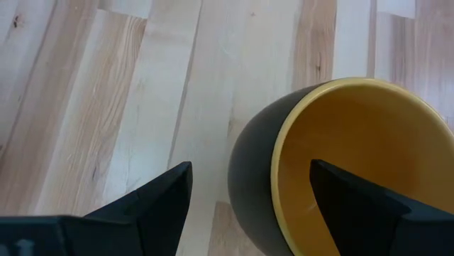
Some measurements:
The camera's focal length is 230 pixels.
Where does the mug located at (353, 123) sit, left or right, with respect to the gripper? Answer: right
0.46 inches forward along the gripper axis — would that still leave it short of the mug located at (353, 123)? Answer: yep
